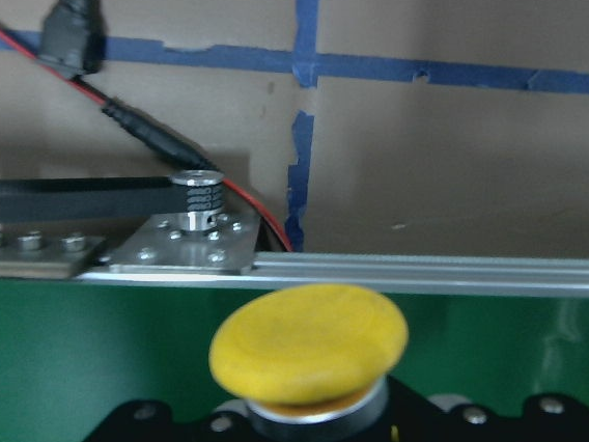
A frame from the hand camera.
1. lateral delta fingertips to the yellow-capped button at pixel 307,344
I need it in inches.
0.4 in left
